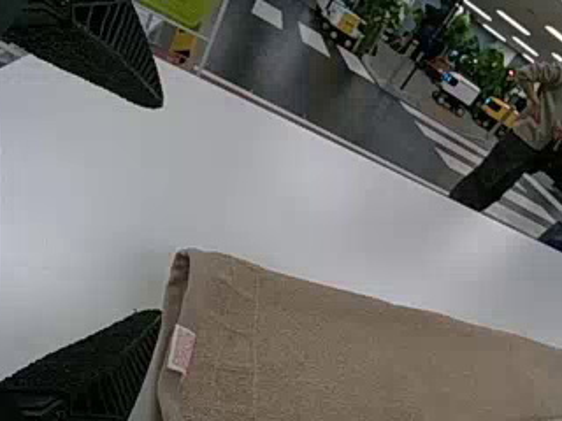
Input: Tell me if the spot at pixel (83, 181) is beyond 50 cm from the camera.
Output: No.
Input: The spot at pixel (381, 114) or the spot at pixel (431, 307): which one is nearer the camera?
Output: The spot at pixel (431, 307).
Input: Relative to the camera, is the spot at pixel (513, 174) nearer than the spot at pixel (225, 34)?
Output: Yes.
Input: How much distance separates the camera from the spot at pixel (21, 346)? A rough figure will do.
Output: 24 cm.
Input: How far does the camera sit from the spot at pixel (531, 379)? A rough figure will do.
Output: 42 cm.
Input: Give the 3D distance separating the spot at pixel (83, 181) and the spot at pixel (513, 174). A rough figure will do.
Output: 306 cm.
